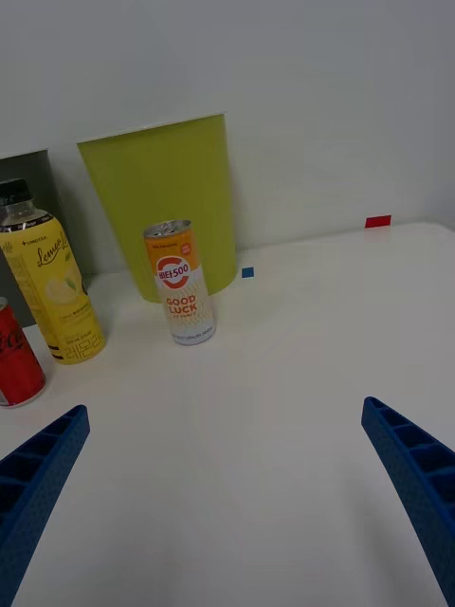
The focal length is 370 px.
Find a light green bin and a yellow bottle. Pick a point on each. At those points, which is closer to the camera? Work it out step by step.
Light green bin: pixel (171, 205), depth ≈ 46.1 cm
Yellow bottle: pixel (49, 286), depth ≈ 39.1 cm
Compare the depths: 39.1 < 46.1
Closer to the camera: yellow bottle
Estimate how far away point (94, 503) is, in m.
0.268
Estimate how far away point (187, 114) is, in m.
0.565
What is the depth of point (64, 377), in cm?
41.4
